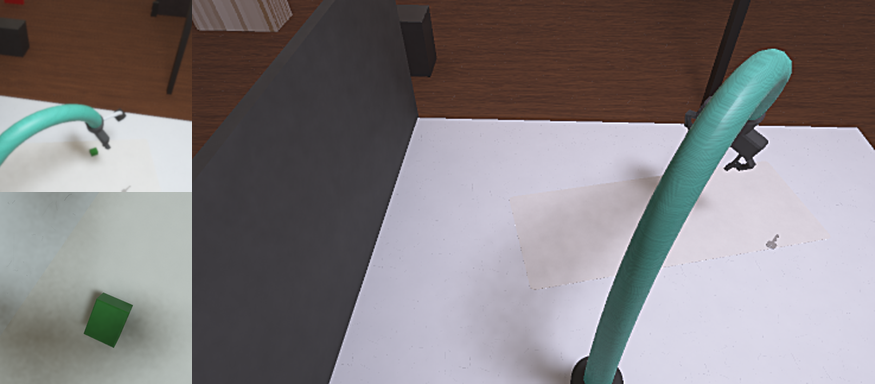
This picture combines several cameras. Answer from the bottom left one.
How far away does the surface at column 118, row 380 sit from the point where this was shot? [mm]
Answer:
250 millimeters
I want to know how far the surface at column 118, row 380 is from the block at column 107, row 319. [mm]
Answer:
71 millimeters
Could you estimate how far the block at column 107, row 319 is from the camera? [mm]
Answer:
215 millimeters
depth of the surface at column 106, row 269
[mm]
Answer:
231 millimeters
